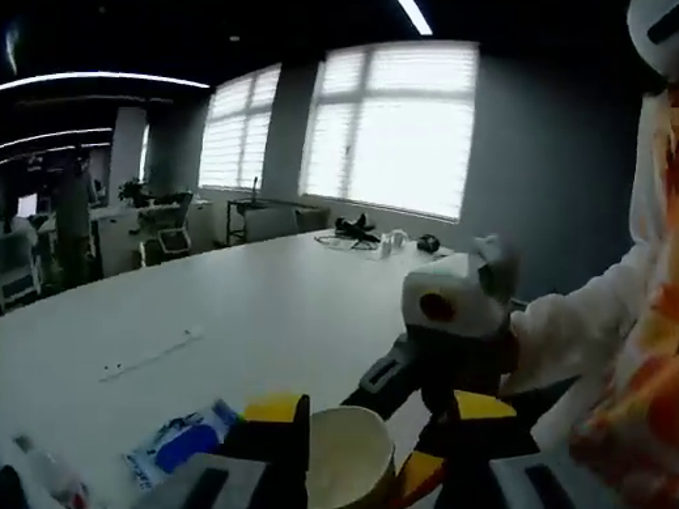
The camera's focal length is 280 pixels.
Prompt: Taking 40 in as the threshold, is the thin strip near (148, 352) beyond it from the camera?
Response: nope

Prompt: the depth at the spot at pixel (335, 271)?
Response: roughly 109.7 cm

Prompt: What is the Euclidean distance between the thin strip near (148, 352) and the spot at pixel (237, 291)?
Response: roughly 38.0 cm

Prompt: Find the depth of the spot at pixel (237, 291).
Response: roughly 82.0 cm

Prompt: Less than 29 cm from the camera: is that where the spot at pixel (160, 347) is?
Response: nope

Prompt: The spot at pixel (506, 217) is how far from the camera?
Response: roughly 188.8 cm

